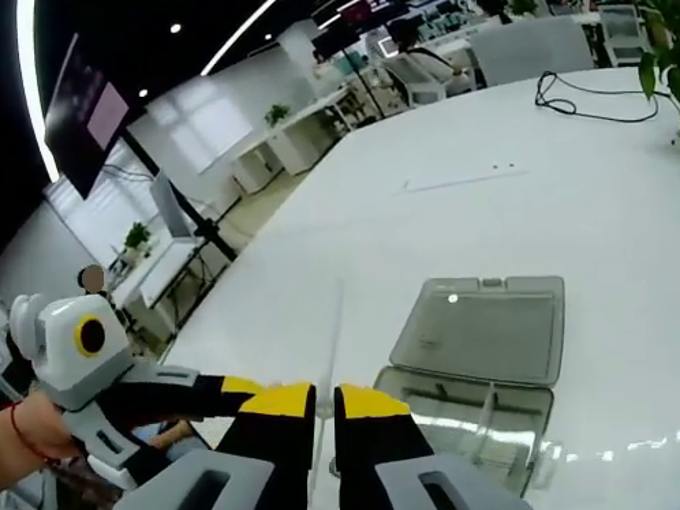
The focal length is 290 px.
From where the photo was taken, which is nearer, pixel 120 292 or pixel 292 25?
pixel 120 292

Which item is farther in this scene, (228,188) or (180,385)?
(228,188)

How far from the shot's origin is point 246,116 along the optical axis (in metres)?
5.133

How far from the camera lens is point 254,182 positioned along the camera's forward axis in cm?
466.8

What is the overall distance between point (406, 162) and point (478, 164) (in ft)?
0.687

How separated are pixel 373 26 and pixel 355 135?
1.826 m

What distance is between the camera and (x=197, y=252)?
773 mm

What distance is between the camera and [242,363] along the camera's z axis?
44.2cm

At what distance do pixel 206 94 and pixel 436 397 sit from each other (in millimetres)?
6079

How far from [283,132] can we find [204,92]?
2.593m

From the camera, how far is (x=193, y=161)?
4522mm

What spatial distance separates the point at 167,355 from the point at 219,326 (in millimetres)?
207

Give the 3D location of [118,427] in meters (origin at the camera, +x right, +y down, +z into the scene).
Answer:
(-0.127, 0.101, 0.108)

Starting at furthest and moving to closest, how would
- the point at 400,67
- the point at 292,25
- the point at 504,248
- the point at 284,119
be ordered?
the point at 292,25 → the point at 284,119 → the point at 400,67 → the point at 504,248

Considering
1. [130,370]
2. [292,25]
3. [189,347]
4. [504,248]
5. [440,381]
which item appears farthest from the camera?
[292,25]

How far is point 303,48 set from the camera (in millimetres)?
4987

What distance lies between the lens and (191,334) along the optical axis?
61.6 cm

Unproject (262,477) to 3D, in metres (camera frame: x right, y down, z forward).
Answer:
(-0.016, 0.050, 0.048)

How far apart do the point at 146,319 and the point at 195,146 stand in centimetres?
362.4

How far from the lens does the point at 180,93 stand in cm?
427.2

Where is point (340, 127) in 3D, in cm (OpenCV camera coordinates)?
(2.7, -195.6, 413.6)

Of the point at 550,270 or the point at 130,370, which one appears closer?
the point at 130,370

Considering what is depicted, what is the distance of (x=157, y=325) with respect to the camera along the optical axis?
218.8cm
